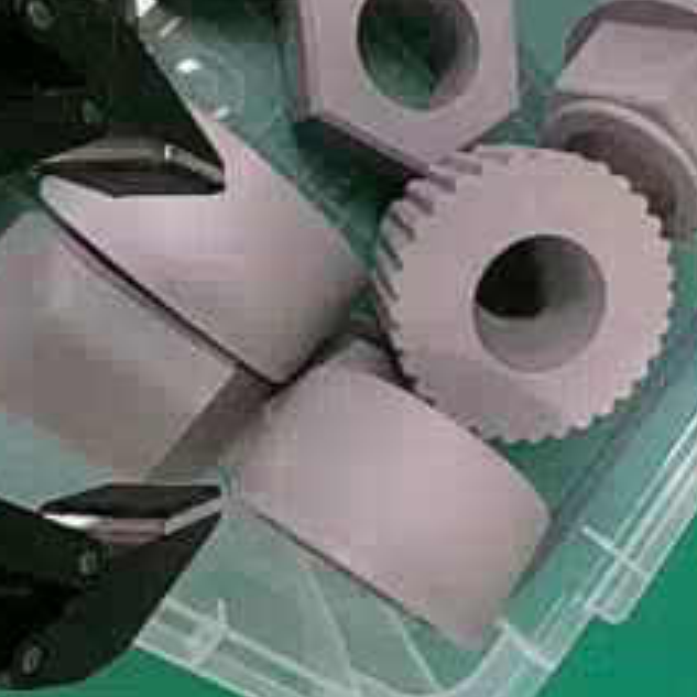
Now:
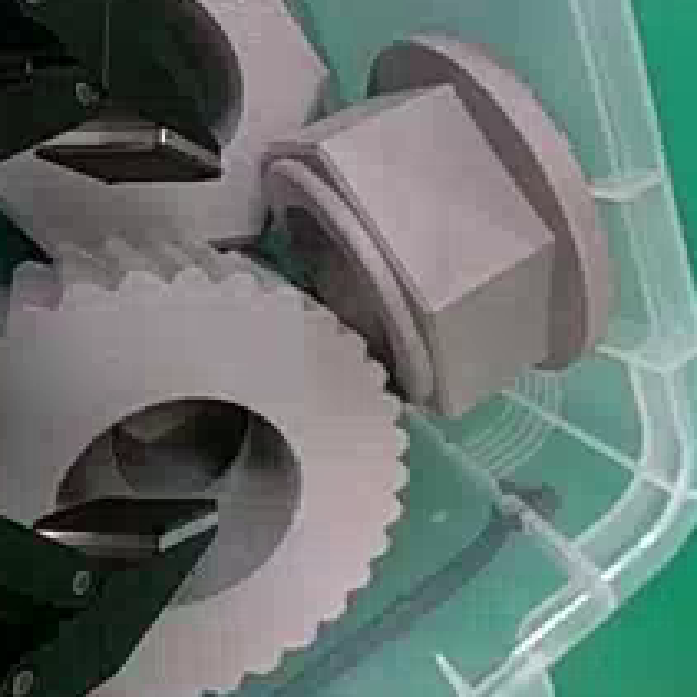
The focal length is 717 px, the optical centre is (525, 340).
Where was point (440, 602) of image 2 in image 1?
out of view
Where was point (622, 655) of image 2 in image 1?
out of view
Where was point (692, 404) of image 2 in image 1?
out of view
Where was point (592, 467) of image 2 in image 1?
out of view
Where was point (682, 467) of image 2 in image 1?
out of view
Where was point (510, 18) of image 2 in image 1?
out of view
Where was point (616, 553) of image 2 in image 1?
out of view
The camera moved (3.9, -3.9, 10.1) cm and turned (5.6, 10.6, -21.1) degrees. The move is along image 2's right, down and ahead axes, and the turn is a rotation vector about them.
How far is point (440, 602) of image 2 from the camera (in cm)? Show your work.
Same point in image 1: out of view, so can't triangulate
Depth ≈ 20.4 cm
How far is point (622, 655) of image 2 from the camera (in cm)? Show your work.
Same point in image 1: out of view, so can't triangulate
Depth ≈ 42.6 cm
